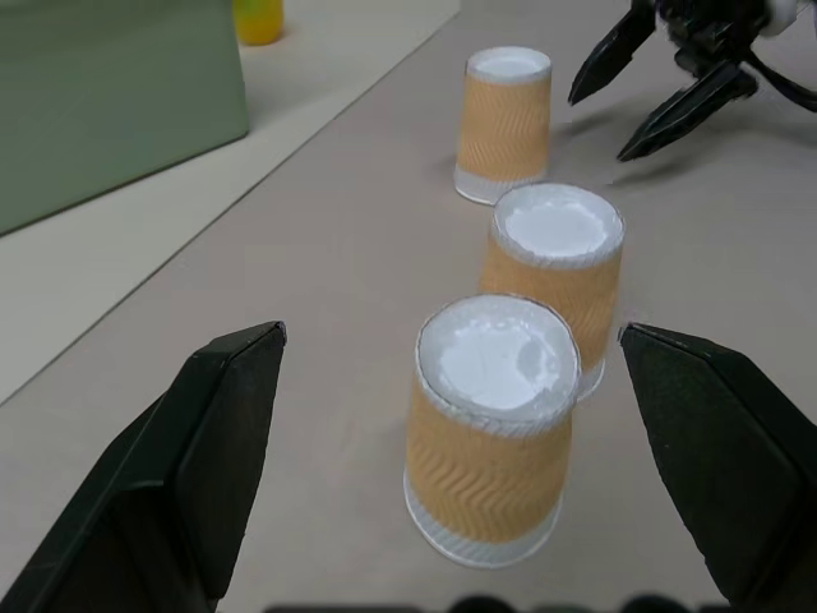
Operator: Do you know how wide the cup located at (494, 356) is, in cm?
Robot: 5.3cm
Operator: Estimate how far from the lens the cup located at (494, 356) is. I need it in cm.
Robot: Looks like 15.8cm.
